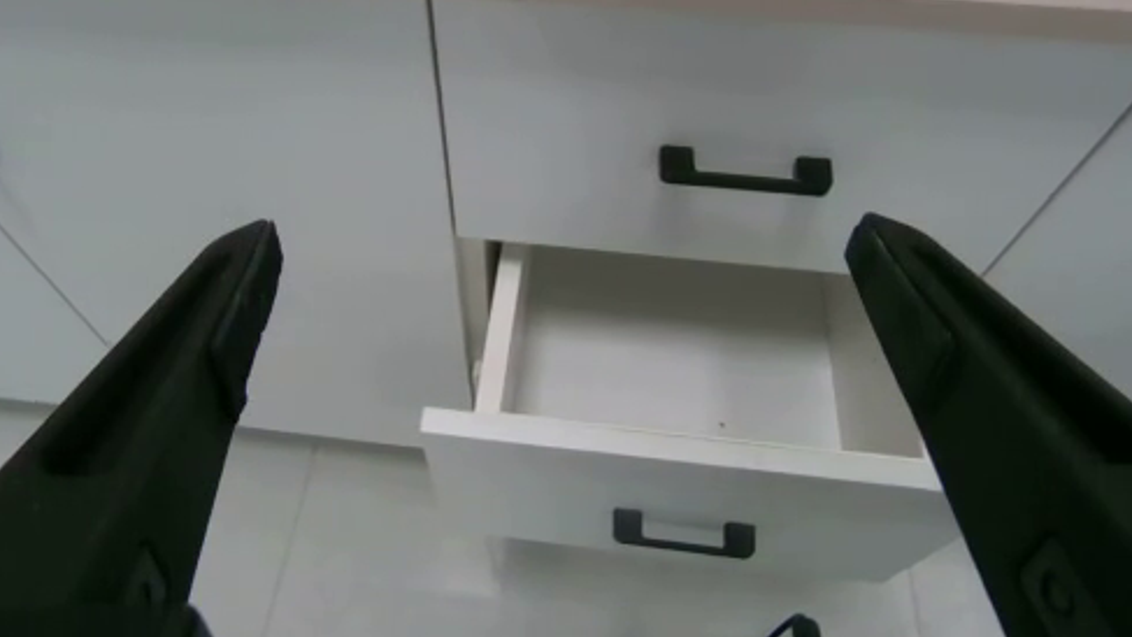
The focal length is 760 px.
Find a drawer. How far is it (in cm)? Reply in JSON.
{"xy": [954, 119], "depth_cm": 39.0}
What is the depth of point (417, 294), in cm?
55.6
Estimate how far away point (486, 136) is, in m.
0.424
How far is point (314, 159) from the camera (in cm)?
44.6
